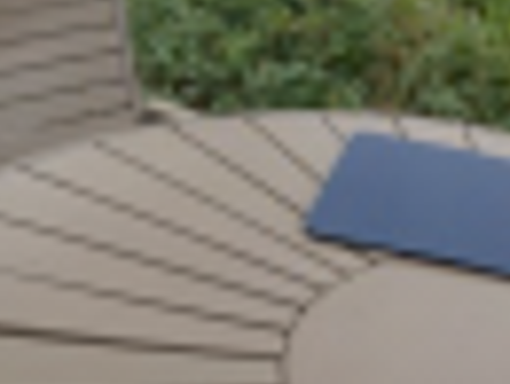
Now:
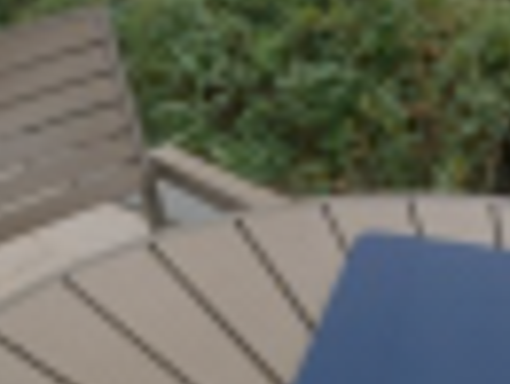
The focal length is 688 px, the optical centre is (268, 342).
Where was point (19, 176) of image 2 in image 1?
[22, 106]
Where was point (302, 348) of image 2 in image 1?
[314, 192]
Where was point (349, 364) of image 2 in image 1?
[356, 201]
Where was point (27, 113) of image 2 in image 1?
[36, 50]
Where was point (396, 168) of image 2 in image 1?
hidden
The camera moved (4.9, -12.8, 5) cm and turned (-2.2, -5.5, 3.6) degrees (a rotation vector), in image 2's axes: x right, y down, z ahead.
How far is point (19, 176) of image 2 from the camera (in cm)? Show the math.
In image 1: (22, 106)
Lens distortion: too large to triangulate
Depth by eye: about 85.2 cm
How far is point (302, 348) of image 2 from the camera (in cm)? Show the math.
In image 1: (314, 192)
Lens distortion: small
With the camera's turn undone = (314, 192) rotated by (2.2, 5.5, -3.6) degrees = (371, 158)
Disparity in y = 158 - 348 = -190 px
Pixels from centre = 158 - 342 = -184 px
Depth = (focal length * move down - pixels from centre * move ahead) / disparity = (688 * (-12.8) - (-184) * 5) / (-190) = (-8806.4 - (-920)) / (-190) = -7886.4 / (-190) = 41.5 cm
